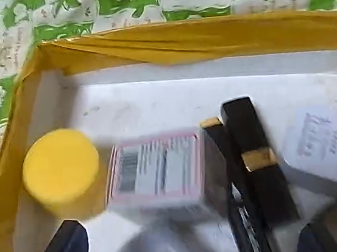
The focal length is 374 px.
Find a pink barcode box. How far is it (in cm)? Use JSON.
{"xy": [159, 173], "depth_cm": 16.1}
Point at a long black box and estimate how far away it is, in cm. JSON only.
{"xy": [260, 225], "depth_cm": 17.2}
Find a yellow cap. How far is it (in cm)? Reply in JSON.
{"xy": [60, 173], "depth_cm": 17.0}
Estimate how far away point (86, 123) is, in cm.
22.0
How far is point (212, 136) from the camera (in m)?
0.199
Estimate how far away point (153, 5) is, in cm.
24.0
